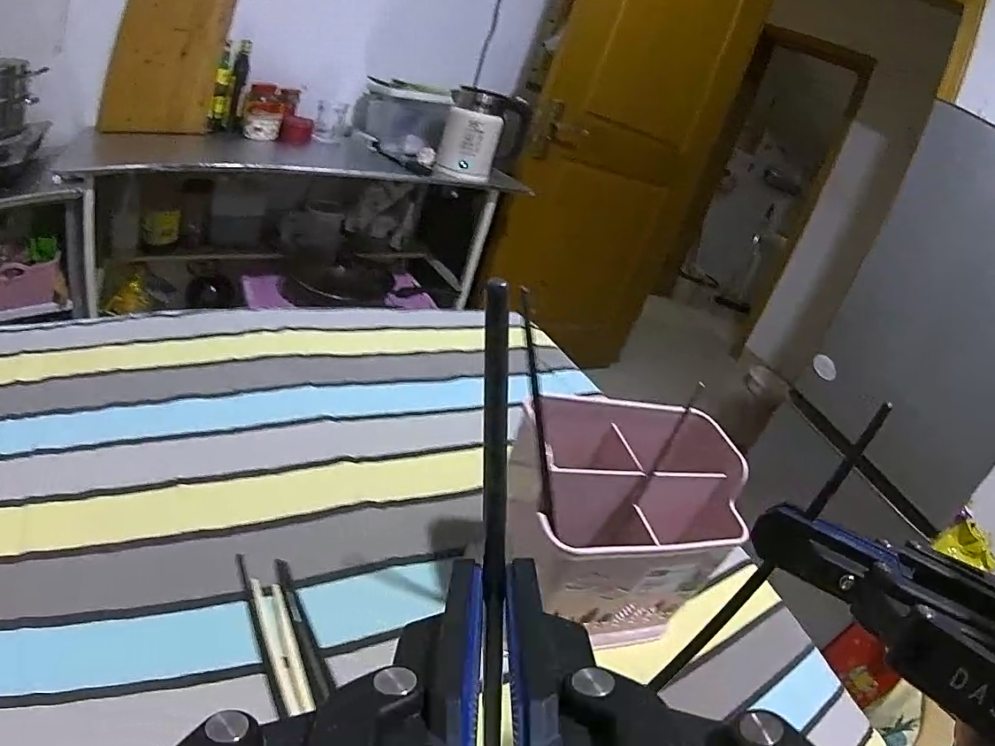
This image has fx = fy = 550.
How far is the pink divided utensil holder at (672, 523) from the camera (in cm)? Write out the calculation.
True size ≈ 14.1 cm
Edge pixels: (614, 616), (640, 403)
Size in pixels = √((640 - 614)² + (616 - 403)²) = 215 px
Depth = focal length × true size / size in pixels = 550 × 14.1 / 215 = 36.1 cm
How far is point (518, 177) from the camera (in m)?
1.441
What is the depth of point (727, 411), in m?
2.403
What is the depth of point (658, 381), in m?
2.402
